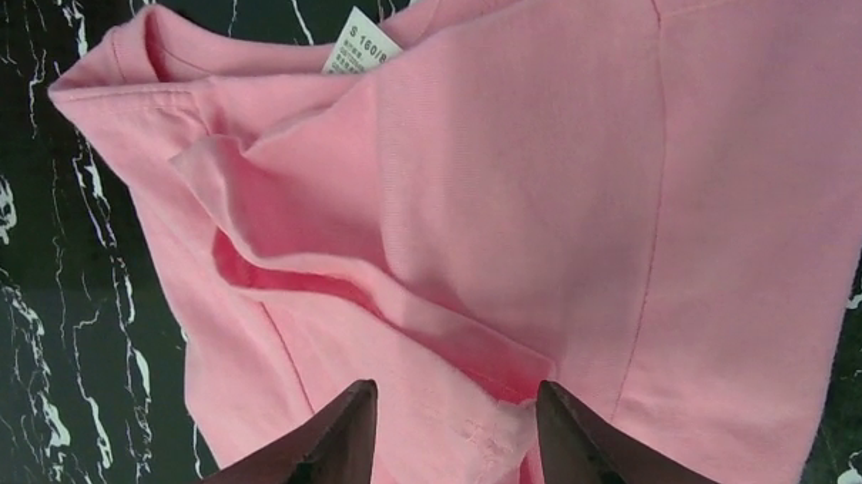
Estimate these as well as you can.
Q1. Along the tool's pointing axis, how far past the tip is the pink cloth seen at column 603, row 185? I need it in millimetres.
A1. Approx. 42 millimetres.

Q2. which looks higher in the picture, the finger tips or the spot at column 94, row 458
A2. In the picture, the finger tips appear higher than the spot at column 94, row 458.

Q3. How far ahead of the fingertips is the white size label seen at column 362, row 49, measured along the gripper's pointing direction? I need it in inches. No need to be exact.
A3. It's 4 inches.

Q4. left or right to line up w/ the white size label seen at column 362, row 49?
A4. Left, as far as I can tell.

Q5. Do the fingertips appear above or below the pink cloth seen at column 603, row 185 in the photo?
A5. The fingertips appear below the pink cloth seen at column 603, row 185 in the photo.

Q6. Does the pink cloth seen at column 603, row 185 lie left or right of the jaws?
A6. I'd say right.

